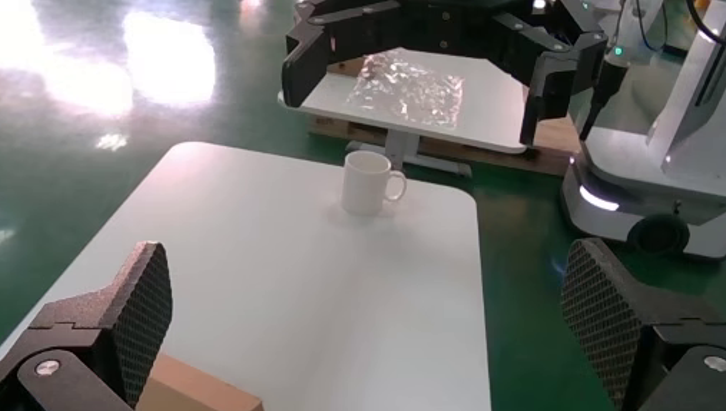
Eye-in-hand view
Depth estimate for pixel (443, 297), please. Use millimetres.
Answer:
914 mm
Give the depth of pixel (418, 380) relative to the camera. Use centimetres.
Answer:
76.7 cm
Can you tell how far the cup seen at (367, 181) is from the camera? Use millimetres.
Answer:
1050 mm
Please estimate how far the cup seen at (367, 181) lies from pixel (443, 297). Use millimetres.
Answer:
246 mm
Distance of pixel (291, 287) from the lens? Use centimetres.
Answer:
88.9 cm
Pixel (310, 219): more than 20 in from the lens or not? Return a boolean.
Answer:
true
